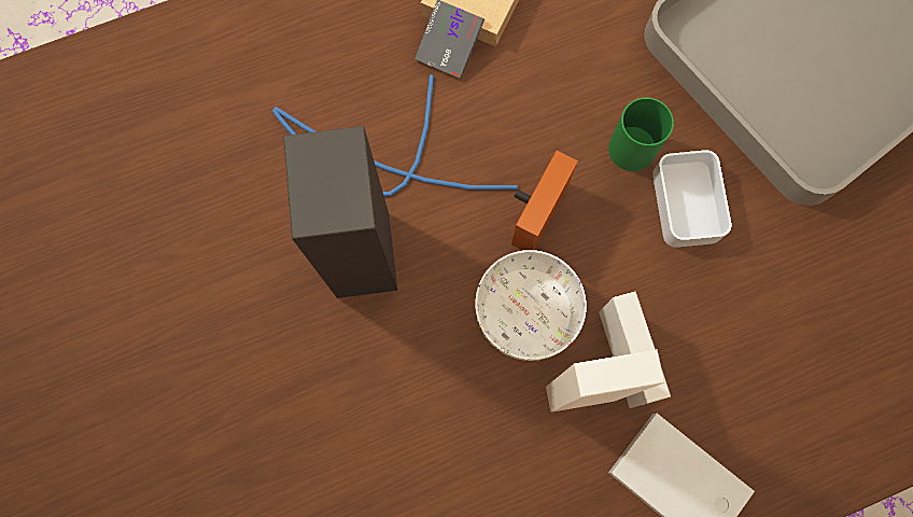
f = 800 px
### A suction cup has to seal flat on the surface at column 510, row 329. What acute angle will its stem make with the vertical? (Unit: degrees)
0

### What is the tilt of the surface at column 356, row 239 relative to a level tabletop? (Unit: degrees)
90

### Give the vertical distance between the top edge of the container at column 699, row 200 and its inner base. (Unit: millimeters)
29

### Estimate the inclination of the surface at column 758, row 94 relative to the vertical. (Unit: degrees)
90

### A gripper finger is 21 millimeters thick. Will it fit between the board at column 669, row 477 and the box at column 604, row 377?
yes

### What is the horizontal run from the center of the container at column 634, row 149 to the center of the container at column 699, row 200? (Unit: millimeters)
87

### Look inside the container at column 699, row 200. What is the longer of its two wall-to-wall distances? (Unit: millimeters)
94

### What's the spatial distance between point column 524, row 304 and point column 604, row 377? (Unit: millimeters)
232

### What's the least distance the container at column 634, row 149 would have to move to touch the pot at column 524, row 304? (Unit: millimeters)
142

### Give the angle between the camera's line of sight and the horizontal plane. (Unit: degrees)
76

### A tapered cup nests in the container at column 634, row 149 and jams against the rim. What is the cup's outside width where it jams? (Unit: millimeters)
51

